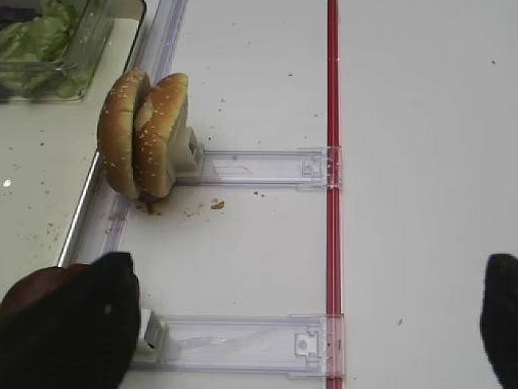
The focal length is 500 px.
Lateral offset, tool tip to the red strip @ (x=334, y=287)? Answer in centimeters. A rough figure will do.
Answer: 2cm to the right.
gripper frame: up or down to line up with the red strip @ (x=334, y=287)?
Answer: Down.
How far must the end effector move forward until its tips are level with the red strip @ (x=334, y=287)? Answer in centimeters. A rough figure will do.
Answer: 19cm.
